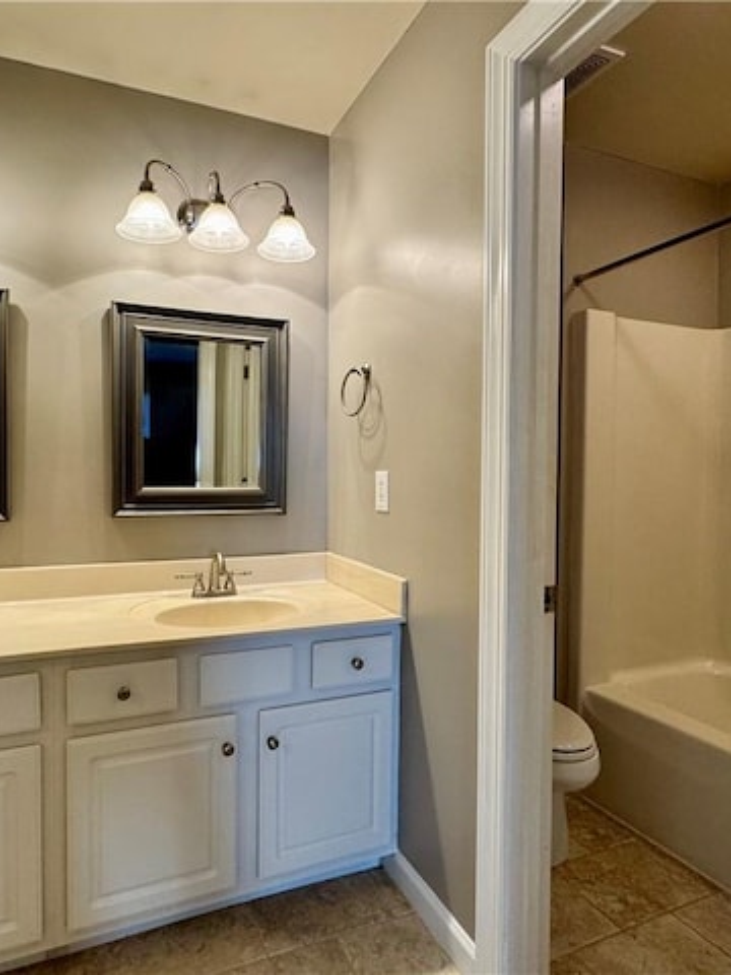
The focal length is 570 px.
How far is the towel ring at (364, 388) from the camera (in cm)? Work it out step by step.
Edges: (360, 365), (352, 418)
Physical span ≈ 17.6 cm
Span in pixels = sqrt((360 - 352)^2 + (418 - 365)^2) = 54 px
Distance = focal length * physical span / span in pixels = 570 * 17.6 / 54 = 185.8 cm
